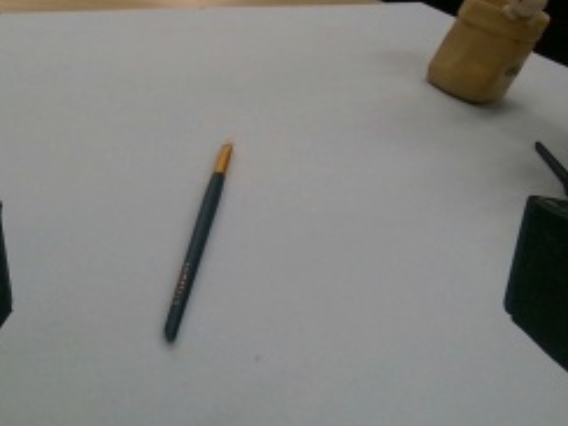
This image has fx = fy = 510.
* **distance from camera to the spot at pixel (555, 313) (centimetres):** 8.8
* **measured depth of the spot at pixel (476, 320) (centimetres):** 23.7
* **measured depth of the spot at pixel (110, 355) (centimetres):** 16.5
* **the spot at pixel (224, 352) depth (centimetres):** 18.1
